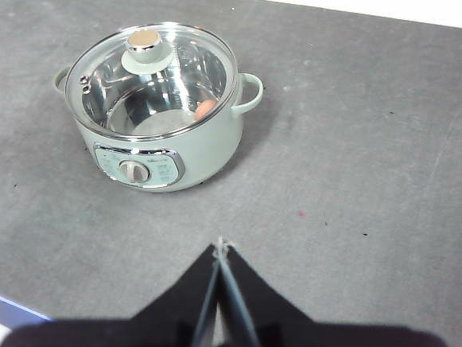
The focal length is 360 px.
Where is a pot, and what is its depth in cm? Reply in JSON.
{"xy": [161, 136], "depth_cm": 44.0}
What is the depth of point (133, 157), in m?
0.46
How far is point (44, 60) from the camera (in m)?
0.75
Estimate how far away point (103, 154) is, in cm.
47.7
